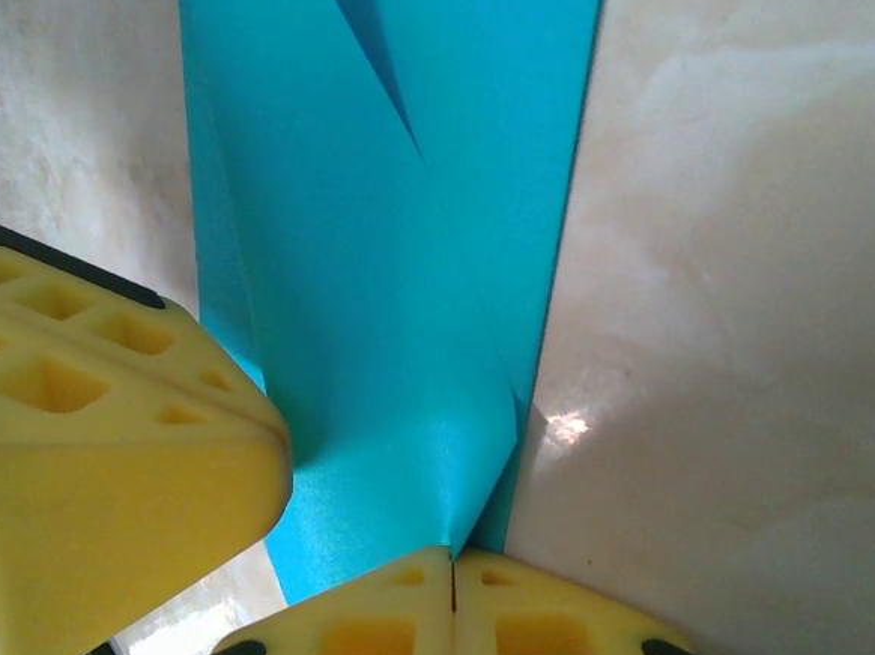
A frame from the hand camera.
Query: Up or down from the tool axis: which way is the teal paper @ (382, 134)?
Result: up
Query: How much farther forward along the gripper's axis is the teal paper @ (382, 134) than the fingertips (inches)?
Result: 0.6 in
